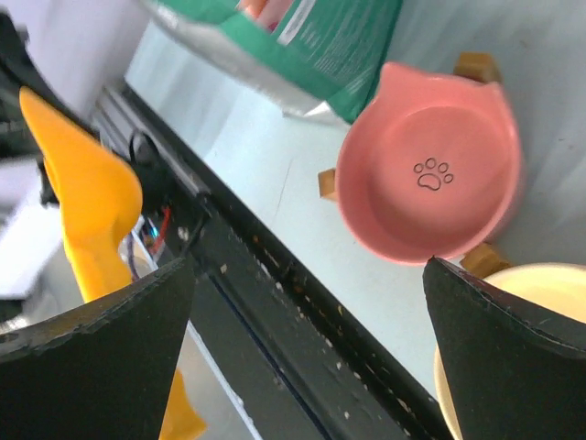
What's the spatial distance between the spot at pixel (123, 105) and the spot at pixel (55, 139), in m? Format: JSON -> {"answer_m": 0.474}
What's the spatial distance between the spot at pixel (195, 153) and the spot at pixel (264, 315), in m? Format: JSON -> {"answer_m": 0.238}
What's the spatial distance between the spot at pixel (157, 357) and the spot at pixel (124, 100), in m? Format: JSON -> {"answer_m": 0.625}
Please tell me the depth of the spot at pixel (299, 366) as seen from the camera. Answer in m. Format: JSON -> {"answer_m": 0.353}
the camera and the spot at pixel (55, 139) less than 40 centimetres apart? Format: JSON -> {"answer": true}
